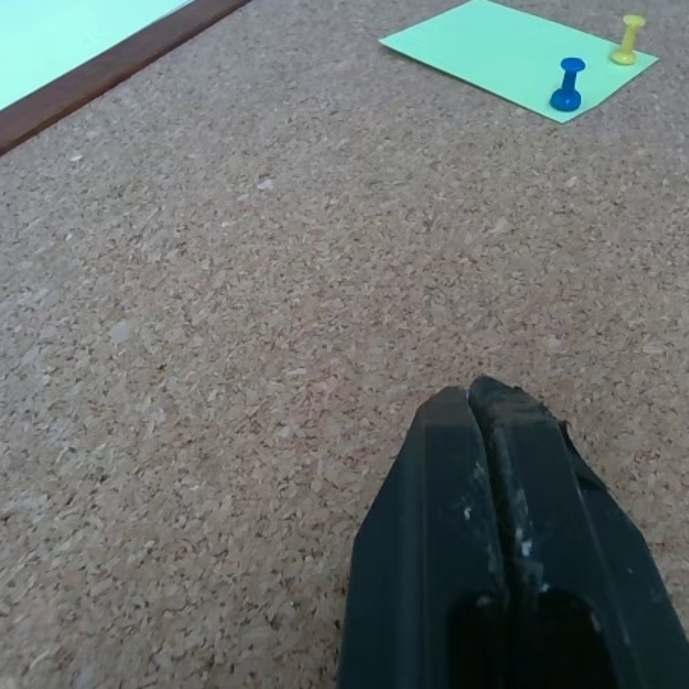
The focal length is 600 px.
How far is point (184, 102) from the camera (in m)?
0.181
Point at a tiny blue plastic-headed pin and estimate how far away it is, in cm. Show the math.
Position in the image: (569, 87)
Edge pixels: (563, 111), (573, 58)
Apparent span = sqrt((573 - 563)^2 + (111 - 58)^2) = 54 px
Real span ≈ 1.4 cm
Distance = focal length * real span / apparent span = 600 * 1.4 / 54 = 15.6 cm
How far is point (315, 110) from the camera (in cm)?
17.5
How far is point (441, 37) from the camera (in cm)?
20.3
